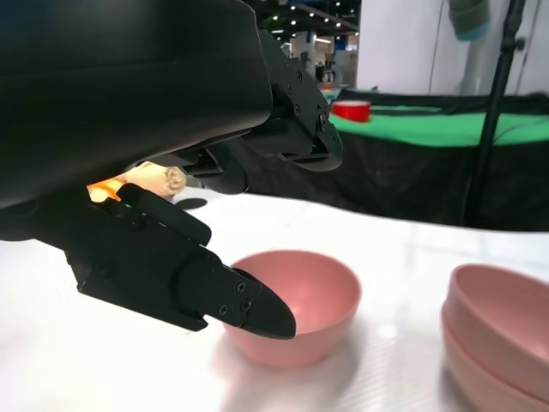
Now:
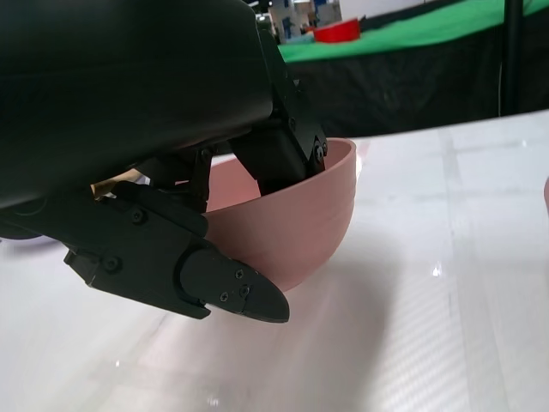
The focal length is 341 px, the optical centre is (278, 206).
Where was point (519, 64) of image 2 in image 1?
[483, 180]
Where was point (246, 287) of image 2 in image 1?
on the gripper
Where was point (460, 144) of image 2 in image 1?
[421, 240]
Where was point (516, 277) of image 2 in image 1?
[427, 344]
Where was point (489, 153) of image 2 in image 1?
[438, 253]
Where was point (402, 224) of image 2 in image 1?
[368, 292]
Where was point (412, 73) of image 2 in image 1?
[402, 162]
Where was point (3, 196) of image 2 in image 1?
on the gripper
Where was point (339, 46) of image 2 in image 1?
[350, 123]
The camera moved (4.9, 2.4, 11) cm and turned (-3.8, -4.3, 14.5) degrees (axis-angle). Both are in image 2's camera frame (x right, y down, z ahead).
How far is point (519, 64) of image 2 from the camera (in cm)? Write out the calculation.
Same point in image 1: (483, 180)
Lens distortion: small
Corrected for the turn = (483, 180) rotated by (3.8, 4.3, -14.5) degrees = (505, 98)
Shift in y = 98 - 64 = 34 px
Pixels from centre = 98 - 206 = -108 px
Depth = (focal length · move down - pixels from centre · move ahead) / shift = (341 · 2.4 - (-108) · 11) / 34 = (818.4 - (-1188)) / 34 = 2006.4 / 34 = 59.0 cm
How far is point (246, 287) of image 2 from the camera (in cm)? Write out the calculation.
Same point in image 1: it moves with the camera, so can't triangulate
Depth by eye ≈ 11.3 cm
